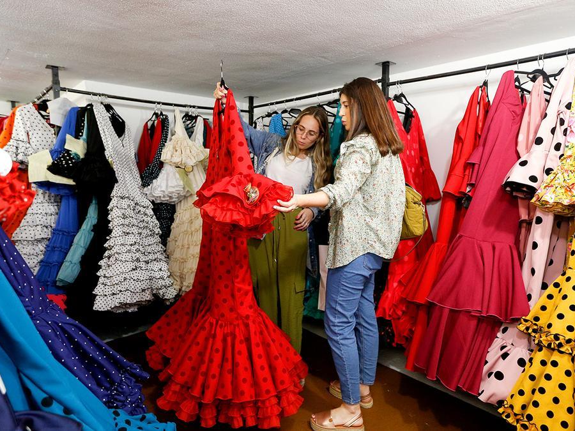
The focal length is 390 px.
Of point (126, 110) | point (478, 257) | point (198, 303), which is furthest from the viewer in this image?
point (126, 110)

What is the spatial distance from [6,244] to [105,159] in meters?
1.54

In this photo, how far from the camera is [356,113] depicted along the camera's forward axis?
68.2 inches

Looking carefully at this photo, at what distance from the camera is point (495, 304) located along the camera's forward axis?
173cm

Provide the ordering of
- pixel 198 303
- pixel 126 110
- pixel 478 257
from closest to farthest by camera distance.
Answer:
pixel 478 257 < pixel 198 303 < pixel 126 110

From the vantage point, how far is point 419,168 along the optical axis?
7.64 feet

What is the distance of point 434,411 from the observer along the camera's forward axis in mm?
2005

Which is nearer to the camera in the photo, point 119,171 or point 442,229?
point 442,229

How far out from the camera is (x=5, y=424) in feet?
2.27

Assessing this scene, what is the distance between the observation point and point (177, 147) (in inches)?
109

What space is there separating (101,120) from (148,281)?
1.03 meters

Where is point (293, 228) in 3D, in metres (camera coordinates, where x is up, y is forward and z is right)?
(-0.07, 2.22, 0.03)

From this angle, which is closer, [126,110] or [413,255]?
[413,255]

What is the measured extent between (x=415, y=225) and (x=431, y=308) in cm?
45

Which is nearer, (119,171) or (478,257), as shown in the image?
(478,257)

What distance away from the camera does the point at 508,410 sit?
1487 millimetres

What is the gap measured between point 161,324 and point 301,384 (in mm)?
854

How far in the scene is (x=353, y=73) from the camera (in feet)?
8.84

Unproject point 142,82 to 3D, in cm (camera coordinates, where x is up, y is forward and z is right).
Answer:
(101, 304, -110)

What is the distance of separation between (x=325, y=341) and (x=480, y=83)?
193 cm

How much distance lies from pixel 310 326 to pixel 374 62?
1916 mm

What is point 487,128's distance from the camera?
6.18 ft

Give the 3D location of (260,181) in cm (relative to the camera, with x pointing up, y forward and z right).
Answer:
(12, 145, -10)
